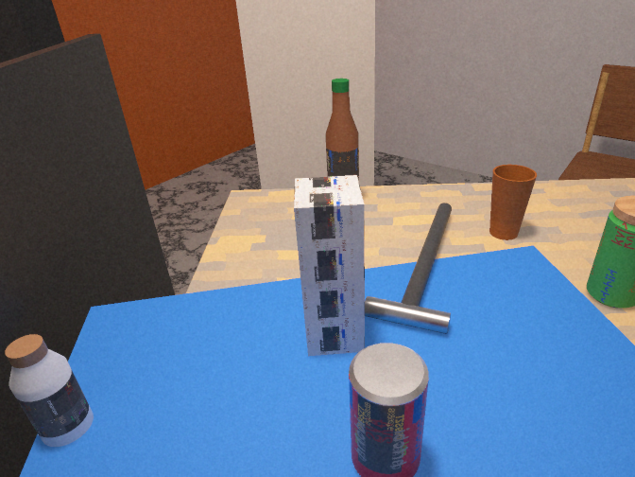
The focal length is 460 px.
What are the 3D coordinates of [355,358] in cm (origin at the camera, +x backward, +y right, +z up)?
(-38.7, 3.3, -10.2)

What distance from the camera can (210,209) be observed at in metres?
2.795

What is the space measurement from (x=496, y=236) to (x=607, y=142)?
7.243 ft

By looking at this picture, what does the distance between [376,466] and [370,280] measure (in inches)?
12.32

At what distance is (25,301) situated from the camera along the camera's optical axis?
62.1cm

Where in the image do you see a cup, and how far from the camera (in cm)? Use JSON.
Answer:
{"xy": [509, 199], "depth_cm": 70.1}

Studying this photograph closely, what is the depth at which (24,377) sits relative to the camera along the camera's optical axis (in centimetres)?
43.4

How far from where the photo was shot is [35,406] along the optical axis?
44.5 cm

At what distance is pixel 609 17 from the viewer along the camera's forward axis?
2200 millimetres

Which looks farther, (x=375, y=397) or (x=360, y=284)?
(x=360, y=284)

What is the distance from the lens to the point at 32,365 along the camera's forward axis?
0.435 m

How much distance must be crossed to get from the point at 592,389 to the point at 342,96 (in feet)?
1.847

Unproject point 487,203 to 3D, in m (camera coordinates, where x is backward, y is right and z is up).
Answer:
(-0.859, 0.327, 0.068)

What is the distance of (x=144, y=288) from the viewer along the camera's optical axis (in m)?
0.969

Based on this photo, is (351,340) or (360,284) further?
(351,340)

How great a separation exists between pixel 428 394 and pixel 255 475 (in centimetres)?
19.7

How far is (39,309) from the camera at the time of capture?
646 mm

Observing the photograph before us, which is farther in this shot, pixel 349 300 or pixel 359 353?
pixel 349 300

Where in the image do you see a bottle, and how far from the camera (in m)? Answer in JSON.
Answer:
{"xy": [342, 133], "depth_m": 0.796}

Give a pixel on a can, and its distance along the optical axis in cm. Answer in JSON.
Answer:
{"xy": [387, 410], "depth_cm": 35.2}

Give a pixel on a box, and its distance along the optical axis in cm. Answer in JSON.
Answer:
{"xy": [332, 262], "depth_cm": 48.4}
